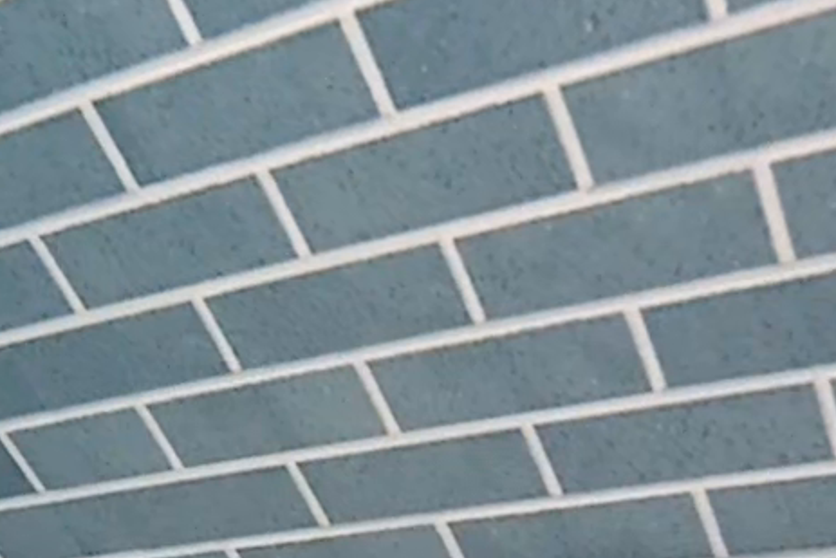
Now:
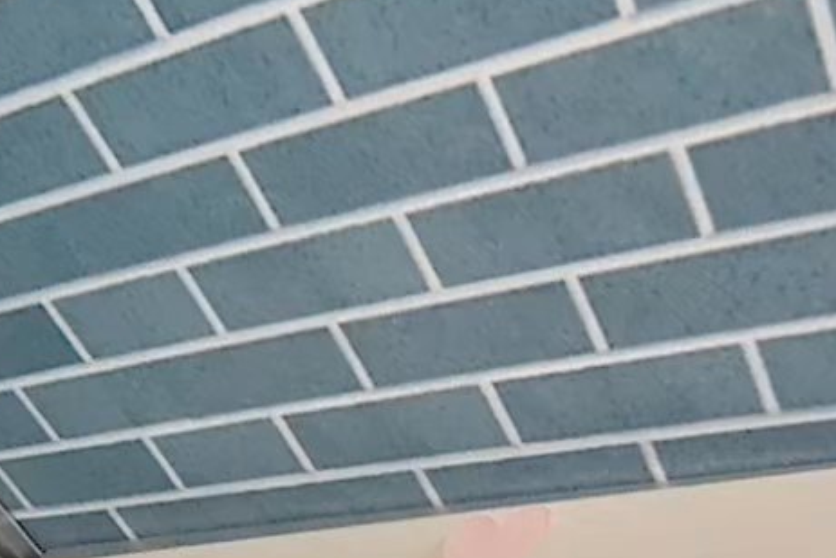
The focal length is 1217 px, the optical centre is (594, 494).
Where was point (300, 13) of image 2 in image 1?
[269, 173]
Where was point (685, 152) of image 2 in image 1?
[638, 314]
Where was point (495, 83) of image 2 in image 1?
[457, 245]
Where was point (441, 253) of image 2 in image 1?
[400, 399]
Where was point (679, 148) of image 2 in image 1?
[633, 310]
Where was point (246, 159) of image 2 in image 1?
[210, 306]
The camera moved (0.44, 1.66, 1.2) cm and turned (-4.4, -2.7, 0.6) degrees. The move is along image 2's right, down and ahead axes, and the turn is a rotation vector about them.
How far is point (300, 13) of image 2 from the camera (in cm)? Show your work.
In image 1: (269, 173)
Lens distortion: small, but non-square pixels can throw off triangulation
Depth ≈ 45.1 cm
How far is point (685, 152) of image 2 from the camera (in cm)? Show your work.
In image 1: (638, 314)
Lens distortion: small, but non-square pixels can throw off triangulation
Depth ≈ 44.3 cm
